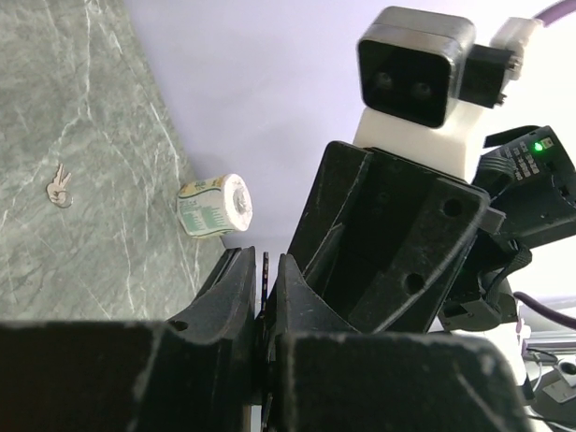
what is distance of the point at (x=11, y=292) to the camera
In inches, please. Roughly is fine. 13 inches
The point at (x=164, y=318) and the point at (x=48, y=64): which one is nearer to the camera? the point at (x=48, y=64)
From where this photo was taken, how far away is the point at (x=187, y=205) (inches)? Roughly is fine. 24 inches
camera to the point at (x=198, y=253) distance pls
In inches, please. Roughly is fine. 26 inches
Can you see whether the point at (x=366, y=26) or the point at (x=537, y=159) is farther from the camera? the point at (x=366, y=26)
Quick check: how far is the point at (x=48, y=64) from the point at (x=537, y=159) (inches)? Roughly is fine. 19 inches
What is the Euclidean distance between the point at (x=366, y=26) and the point at (x=164, y=318) (inches)? Roughly is fine. 21 inches
